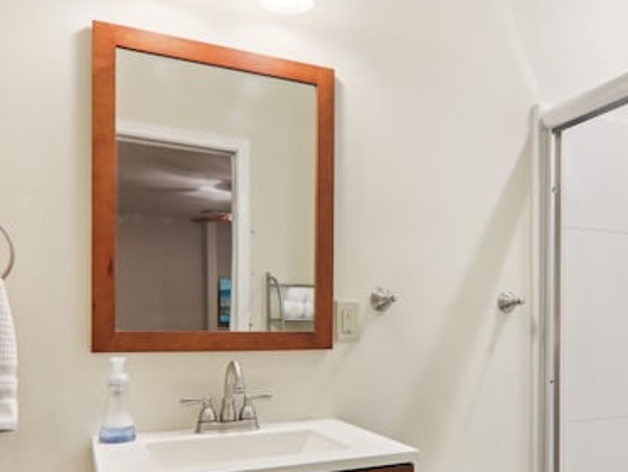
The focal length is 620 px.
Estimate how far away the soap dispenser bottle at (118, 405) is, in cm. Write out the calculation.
Edges: (117, 356), (117, 443)
Actual size ~ 19.2 cm
Size in the image = 443 - 356 = 87 px
Depth = focal length * actual size / size in the image = 620 * 19.2 / 87 = 136.8 cm
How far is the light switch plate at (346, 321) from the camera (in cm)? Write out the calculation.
Edges: (348, 301), (348, 341)
Actual size ~ 11.1 cm
Size in the image = 341 - 301 = 40 px
Depth = focal length * actual size / size in the image = 620 * 11.1 / 40 = 172.1 cm
